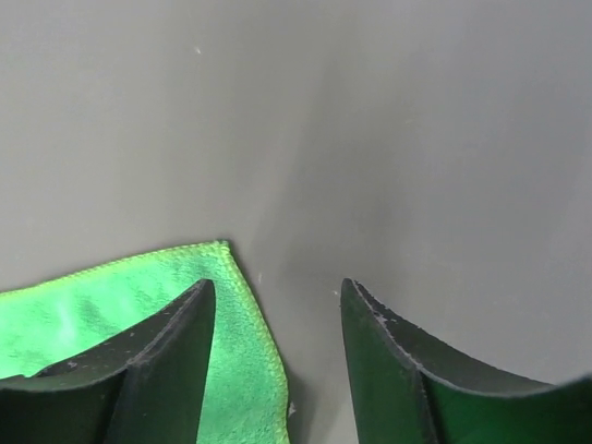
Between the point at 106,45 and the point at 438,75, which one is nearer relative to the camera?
the point at 438,75

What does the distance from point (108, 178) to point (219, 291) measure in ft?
0.235

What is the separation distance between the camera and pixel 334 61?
16.8 centimetres

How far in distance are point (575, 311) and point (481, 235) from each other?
44mm

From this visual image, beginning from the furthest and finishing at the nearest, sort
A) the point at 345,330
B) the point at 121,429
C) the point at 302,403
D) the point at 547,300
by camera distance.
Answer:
the point at 302,403 → the point at 547,300 → the point at 345,330 → the point at 121,429

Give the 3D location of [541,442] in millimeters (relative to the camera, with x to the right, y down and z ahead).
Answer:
(24, 22, 41)

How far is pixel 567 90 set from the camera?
15.4cm

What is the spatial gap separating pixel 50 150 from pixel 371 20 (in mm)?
151

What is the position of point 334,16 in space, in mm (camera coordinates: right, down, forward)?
(15, -80, 167)

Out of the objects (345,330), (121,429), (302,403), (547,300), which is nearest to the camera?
(121,429)

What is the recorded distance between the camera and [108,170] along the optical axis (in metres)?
0.189

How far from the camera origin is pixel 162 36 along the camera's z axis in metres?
0.180

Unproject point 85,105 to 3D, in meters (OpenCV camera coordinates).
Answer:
(-0.094, -0.052, 0.189)

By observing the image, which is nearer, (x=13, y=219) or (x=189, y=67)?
(x=189, y=67)

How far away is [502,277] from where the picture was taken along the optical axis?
16.3 cm

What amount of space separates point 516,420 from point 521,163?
0.135 metres

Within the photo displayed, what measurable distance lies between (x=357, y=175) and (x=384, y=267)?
38 millimetres

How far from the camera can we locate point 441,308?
6.60 inches

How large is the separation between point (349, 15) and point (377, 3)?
11mm

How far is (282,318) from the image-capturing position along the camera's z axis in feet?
0.589

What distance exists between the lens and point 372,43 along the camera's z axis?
0.165m

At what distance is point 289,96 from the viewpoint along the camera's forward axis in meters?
0.172
